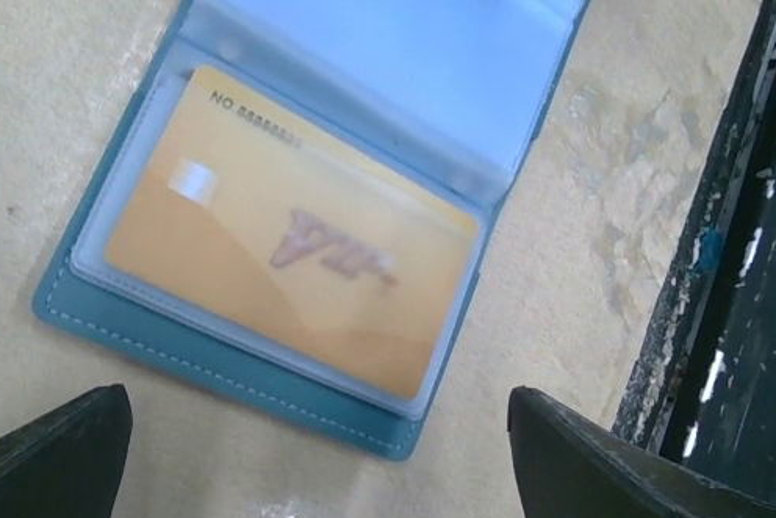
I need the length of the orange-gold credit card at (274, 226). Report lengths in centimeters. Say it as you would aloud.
nine centimetres

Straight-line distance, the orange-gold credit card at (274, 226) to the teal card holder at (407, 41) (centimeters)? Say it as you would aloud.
six centimetres

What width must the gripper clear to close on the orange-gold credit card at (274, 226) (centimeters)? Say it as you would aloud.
five centimetres

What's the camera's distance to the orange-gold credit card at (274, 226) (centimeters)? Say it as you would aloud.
seventeen centimetres

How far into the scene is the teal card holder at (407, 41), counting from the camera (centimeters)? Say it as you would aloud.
eighteen centimetres

